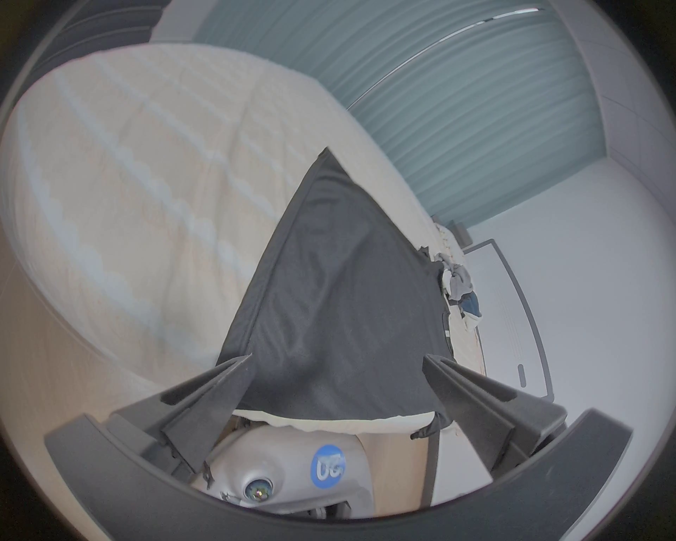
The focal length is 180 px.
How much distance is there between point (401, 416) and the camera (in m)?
0.225

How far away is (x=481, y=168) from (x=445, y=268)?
1.351 m

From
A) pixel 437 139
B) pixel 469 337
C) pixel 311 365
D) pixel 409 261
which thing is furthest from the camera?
pixel 437 139

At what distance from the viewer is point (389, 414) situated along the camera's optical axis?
0.195 m

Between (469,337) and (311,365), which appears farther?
(469,337)

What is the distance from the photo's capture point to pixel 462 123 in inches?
40.68

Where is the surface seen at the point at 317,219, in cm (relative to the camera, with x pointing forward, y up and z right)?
(23.4, 6.7, -2.5)

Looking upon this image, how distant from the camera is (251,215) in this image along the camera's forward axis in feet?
0.550

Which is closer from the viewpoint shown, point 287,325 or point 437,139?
point 287,325

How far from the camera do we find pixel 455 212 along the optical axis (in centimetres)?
170.9

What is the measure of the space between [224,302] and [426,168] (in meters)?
1.830

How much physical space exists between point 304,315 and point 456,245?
1.603m

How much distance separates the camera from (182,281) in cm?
10.4

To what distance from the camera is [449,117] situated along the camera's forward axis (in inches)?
40.72

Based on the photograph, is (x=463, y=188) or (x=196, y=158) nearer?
(x=196, y=158)

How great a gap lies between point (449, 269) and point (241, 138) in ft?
2.833

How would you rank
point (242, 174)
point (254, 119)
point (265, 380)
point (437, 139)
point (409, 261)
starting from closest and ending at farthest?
point (265, 380)
point (242, 174)
point (254, 119)
point (409, 261)
point (437, 139)

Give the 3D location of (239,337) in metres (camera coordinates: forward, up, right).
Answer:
(0.117, -0.048, -0.070)

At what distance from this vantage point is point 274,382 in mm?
122

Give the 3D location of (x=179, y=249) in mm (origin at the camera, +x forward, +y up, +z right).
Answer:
(107, 16, -115)

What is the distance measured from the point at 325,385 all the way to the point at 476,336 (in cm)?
143.4

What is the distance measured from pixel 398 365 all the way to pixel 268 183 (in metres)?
0.301

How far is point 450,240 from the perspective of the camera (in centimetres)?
135.9
